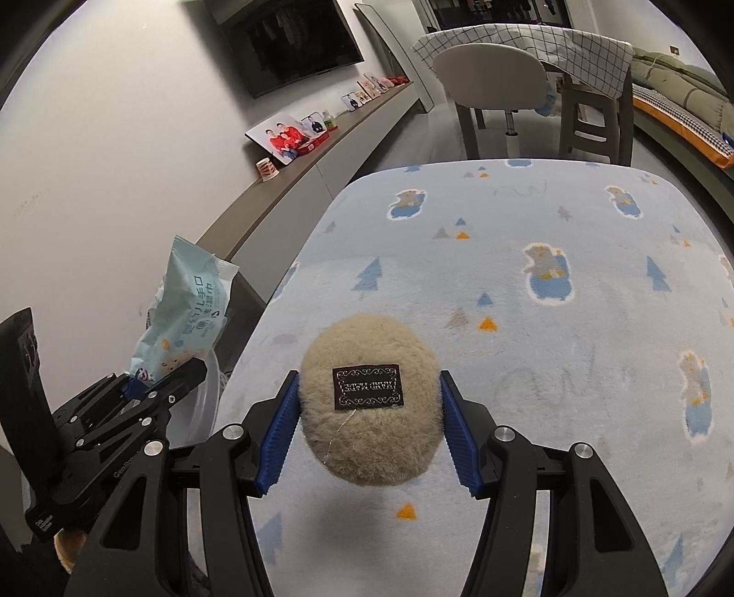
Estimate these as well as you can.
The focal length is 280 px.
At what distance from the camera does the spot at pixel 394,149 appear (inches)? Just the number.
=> 72.5
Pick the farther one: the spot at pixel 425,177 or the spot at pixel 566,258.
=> spot at pixel 425,177
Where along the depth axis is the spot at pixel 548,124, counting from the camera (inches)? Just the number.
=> 61.0
